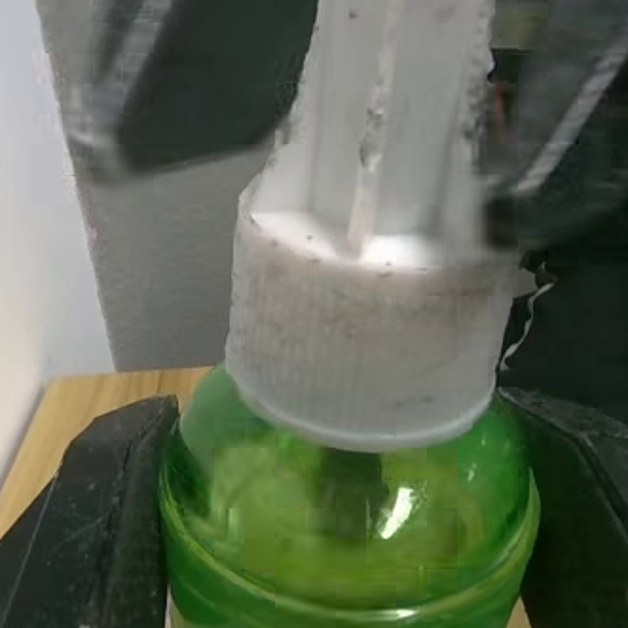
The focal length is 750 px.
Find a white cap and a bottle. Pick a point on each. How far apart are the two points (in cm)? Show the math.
White cap: at (370, 281), depth: about 5.7 cm
Bottle: at (348, 494), depth: about 6.7 cm
Difference in the image plane: about 1.8 cm
Depth difference = 6.7 - 5.7 = 1.0 cm
Distance = sqrt(difference in the image plane^2 + depth difference^2) = sqrt(1.8^2 + 1.0^2) = 2.1 cm
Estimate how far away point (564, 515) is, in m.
0.071
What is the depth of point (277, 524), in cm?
6.9
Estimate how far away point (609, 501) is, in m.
0.065
